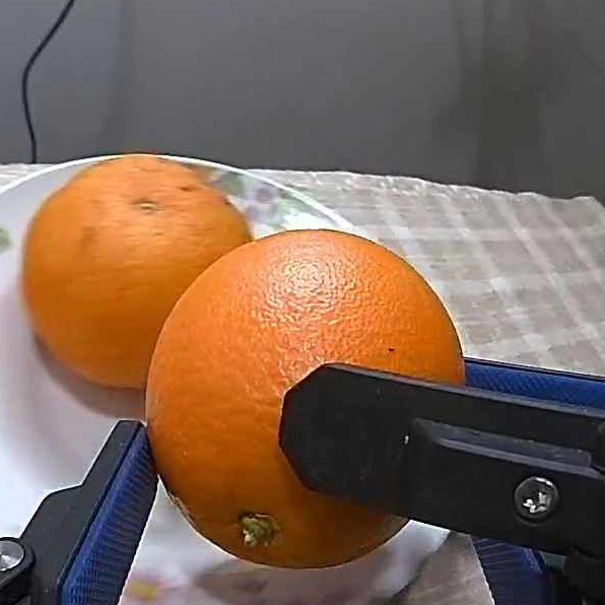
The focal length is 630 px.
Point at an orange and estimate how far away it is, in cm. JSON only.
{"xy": [287, 304], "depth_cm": 10.4}
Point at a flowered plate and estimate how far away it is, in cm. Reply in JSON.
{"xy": [0, 422], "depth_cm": 15.4}
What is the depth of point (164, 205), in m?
0.170
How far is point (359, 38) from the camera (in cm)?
48.0
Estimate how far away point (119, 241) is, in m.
0.159
